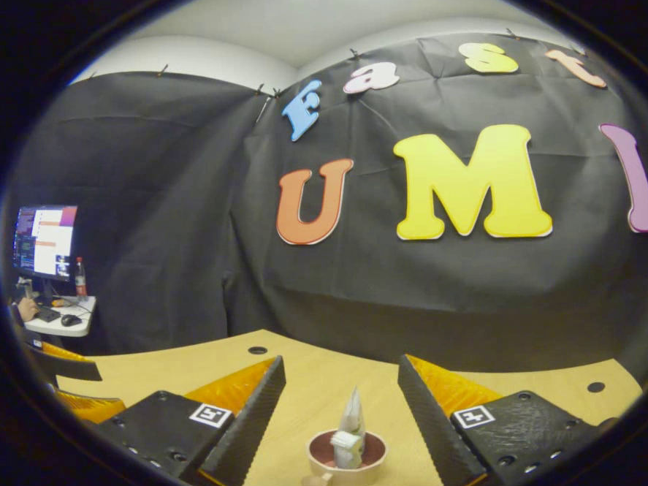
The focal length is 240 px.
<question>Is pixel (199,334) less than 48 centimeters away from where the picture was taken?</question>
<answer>No.</answer>
